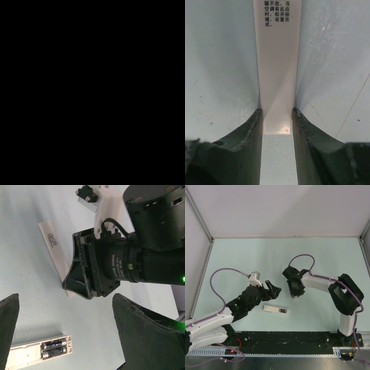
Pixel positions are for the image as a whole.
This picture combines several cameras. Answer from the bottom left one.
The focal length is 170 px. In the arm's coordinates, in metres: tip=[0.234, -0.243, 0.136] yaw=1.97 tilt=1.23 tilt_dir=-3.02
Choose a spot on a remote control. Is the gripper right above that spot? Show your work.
Remote control: pixel (24, 355)
Where the gripper would land: (13, 309)
Offset right in the image ~ 0.013 m
Offset up in the image ~ -0.063 m
Image right, in the arm's axes = (cos(yaw), sin(yaw)) = (cos(1.97), sin(1.97)) = (-0.389, 0.921)
Image up, in the arm's axes = (-sin(yaw), cos(yaw)) = (-0.921, -0.389)
Move = offset right * image right + offset up * image up = 0.013 * (-0.389, 0.921) + (-0.063) * (-0.921, -0.389) = (0.053, 0.036) m
New position = tip + move = (0.234, -0.243) + (0.053, 0.036) = (0.287, -0.207) m
Distance to move = sqrt(0.053**2 + 0.036**2) = 0.064 m
Lined up (within 0.02 m)? 0.064 >= 0.02, so no
